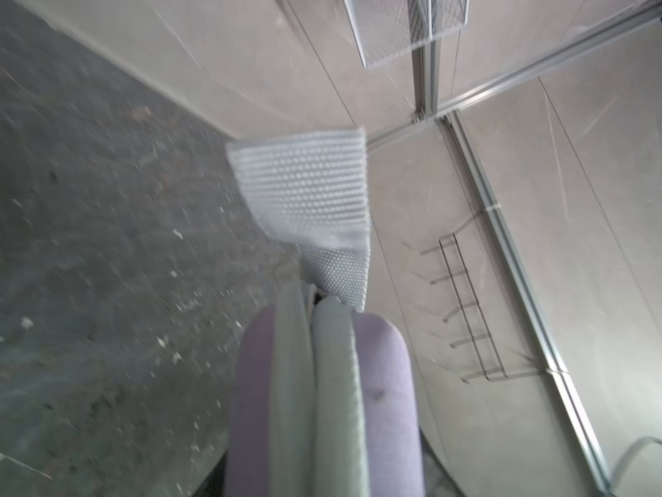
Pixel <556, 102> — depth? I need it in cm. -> roughly 67.7 cm
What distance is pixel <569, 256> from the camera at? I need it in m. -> roughly 0.653 m
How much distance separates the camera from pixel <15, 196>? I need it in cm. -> roughly 22.2 cm
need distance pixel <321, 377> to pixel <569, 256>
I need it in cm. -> roughly 81.4 cm
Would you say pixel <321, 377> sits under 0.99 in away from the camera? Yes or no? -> no
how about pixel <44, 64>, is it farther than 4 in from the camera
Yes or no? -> yes
